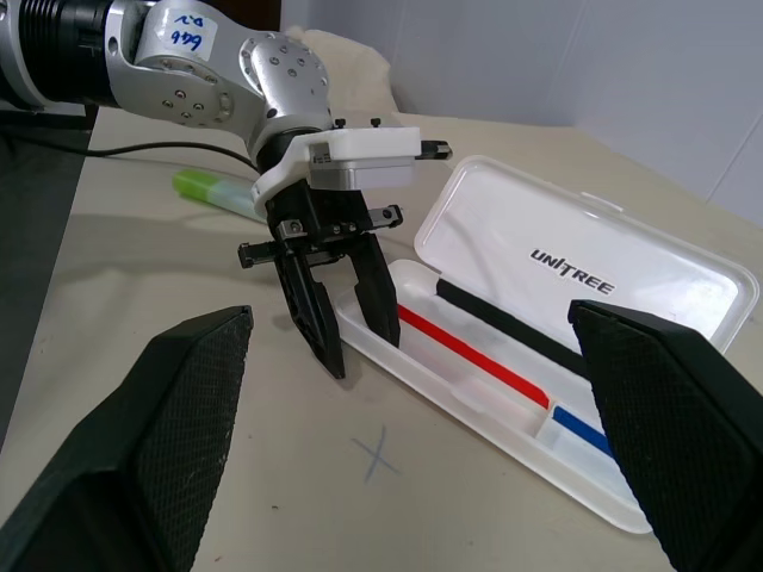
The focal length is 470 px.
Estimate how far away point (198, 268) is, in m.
0.31
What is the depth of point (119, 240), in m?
0.32
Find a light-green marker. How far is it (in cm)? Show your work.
Pixel: (212, 188)
Edge pixels: (217, 206), (227, 175)
Size in the image = √((227 - 217)² + (206 - 175)²) = 33 px
True size ≈ 2.7 cm
Depth = focal length · true size / size in the image = 470 · 2.7 / 33 = 38.5 cm
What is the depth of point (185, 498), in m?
0.07
